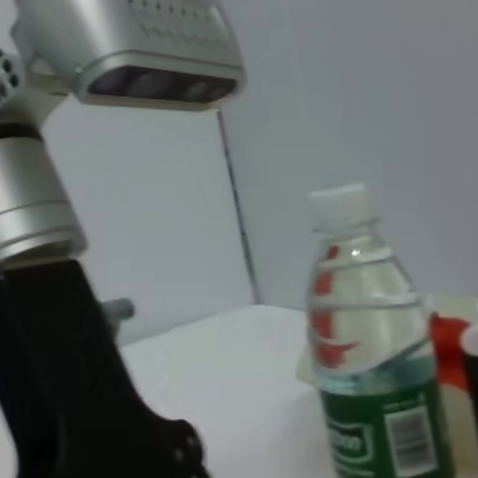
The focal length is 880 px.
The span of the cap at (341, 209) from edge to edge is 1.1 inches.
